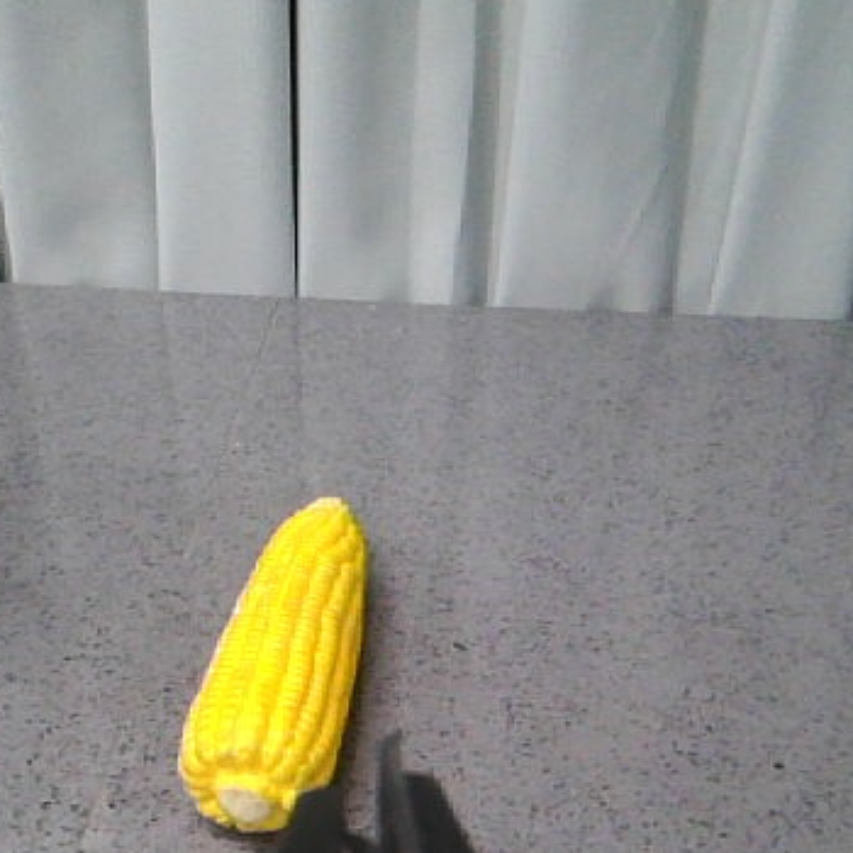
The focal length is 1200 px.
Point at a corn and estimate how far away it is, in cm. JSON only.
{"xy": [266, 720], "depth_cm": 38.0}
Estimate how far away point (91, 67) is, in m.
0.723
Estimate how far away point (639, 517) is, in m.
0.567
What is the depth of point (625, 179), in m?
0.727
